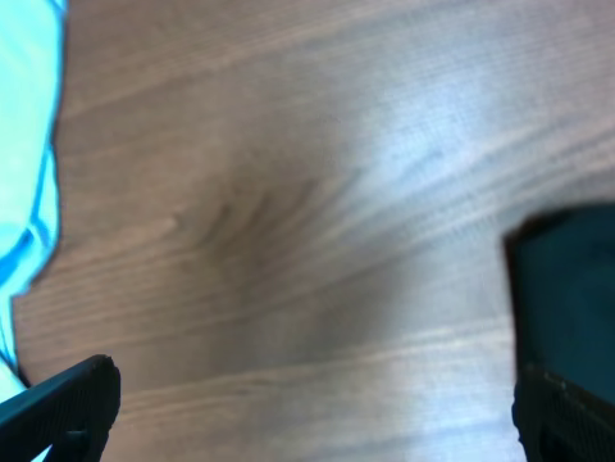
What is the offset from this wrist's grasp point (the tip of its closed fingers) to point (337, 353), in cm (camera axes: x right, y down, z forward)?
(2.0, 5.3, 19.9)

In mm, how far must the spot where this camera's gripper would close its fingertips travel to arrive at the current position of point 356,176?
198

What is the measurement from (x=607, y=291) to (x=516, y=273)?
54mm

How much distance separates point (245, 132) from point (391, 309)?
0.156m

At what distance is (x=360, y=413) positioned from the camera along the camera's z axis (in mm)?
298

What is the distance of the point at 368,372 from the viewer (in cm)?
29.3

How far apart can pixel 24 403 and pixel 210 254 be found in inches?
8.95

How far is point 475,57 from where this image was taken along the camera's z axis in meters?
0.259

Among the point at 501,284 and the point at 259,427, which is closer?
the point at 501,284

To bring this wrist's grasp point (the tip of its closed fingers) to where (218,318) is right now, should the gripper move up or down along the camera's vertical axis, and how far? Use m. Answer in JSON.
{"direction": "down", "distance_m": 0.029}

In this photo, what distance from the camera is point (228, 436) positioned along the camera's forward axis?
31.2cm

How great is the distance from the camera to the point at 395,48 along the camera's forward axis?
0.264 m

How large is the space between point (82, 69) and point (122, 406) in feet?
0.809

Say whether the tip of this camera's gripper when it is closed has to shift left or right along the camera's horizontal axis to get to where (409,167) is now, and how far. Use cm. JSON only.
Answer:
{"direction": "right", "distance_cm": 6.5}

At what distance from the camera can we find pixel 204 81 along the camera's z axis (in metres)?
0.281

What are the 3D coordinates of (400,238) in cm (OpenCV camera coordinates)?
(6.3, 0.5, 27.9)

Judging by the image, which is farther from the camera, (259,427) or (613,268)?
(259,427)

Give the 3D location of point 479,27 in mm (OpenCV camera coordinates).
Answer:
(108, -128, 257)

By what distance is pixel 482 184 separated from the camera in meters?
0.268

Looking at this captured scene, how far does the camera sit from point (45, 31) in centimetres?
28.0

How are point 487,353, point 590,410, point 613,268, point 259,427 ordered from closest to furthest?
point 590,410
point 613,268
point 487,353
point 259,427

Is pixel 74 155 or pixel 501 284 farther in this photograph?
pixel 74 155

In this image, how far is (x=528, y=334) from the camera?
27.5cm

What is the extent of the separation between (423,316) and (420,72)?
0.529ft

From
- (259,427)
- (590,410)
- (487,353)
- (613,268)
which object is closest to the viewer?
(590,410)

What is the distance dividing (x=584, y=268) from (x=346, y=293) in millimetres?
153

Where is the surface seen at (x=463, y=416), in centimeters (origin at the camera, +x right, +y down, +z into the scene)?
(11.0, 13.1, 28.9)
